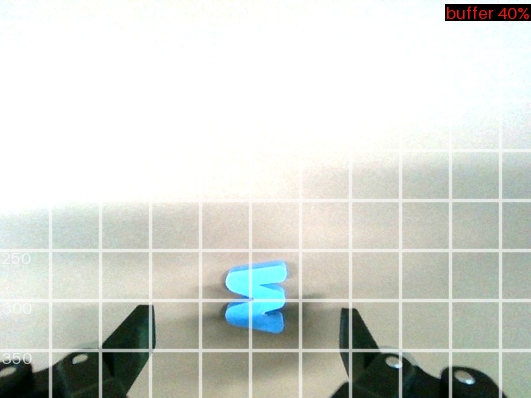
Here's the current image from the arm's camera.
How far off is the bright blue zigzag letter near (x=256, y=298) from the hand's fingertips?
approximately 0.5 inches
